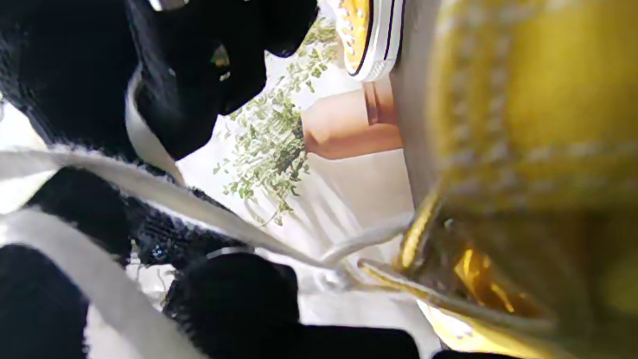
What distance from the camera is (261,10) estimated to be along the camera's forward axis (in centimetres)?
12.1

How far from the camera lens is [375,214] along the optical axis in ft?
1.74

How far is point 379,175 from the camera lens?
0.55 m

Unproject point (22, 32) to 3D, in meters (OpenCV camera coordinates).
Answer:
(-0.066, -0.033, 0.100)

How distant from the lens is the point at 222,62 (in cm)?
11.0

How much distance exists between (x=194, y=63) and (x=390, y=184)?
45.0cm

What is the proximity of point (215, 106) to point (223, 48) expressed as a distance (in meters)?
0.01

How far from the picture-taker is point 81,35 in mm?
106

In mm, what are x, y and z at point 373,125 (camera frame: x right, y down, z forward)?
(56, -58, 545)

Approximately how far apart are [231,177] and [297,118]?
0.11 m

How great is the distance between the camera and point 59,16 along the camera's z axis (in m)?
0.10

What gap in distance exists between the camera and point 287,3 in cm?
12.7

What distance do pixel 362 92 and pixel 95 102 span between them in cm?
46.2

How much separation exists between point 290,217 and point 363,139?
0.12m

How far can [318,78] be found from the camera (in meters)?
0.59

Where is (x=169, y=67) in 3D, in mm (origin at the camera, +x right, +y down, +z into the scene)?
(-32, -23, 98)

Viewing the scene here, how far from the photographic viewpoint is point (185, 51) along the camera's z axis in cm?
9.9

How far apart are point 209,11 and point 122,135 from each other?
36 millimetres
